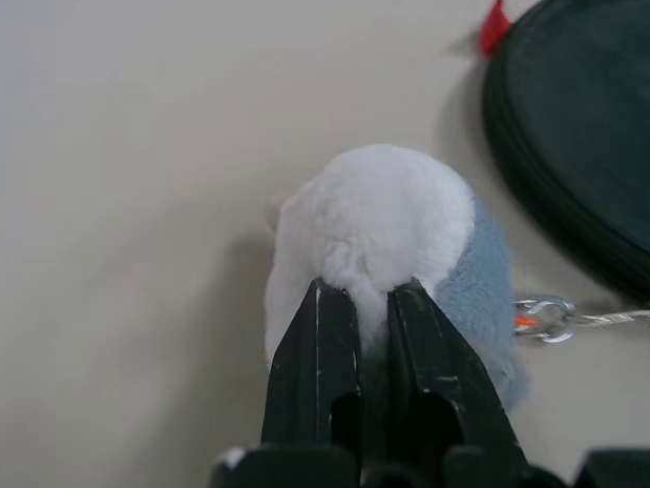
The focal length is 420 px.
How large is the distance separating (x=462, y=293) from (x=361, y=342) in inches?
1.42

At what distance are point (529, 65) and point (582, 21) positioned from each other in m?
0.04

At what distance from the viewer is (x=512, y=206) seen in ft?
0.49

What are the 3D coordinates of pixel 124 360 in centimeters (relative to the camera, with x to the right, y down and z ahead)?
(-6.4, 3.7, 13.1)

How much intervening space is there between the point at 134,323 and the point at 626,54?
0.22 meters

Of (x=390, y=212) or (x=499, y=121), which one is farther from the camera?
(x=499, y=121)

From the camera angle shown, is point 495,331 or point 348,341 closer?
point 348,341

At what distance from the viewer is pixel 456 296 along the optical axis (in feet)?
0.32

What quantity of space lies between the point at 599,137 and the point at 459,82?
6.0 centimetres

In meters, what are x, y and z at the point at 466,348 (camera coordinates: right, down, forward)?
(0.023, 0.017, 0.068)

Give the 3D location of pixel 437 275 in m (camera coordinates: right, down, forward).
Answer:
(0.026, 0.007, 0.095)

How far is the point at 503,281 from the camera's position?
105mm

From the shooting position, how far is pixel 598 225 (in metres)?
0.13

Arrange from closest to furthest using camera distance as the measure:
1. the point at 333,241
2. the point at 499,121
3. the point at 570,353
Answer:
the point at 333,241, the point at 570,353, the point at 499,121

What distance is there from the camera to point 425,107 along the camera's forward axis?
176mm

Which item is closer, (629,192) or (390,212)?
(390,212)

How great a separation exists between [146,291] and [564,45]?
0.644 ft

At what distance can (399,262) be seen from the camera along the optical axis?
0.282 ft

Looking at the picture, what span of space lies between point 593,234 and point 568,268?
0.53 inches

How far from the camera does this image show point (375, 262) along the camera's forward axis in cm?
8.3

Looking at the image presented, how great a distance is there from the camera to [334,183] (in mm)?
102

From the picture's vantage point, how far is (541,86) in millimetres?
167

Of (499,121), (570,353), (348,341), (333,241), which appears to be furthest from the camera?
(499,121)
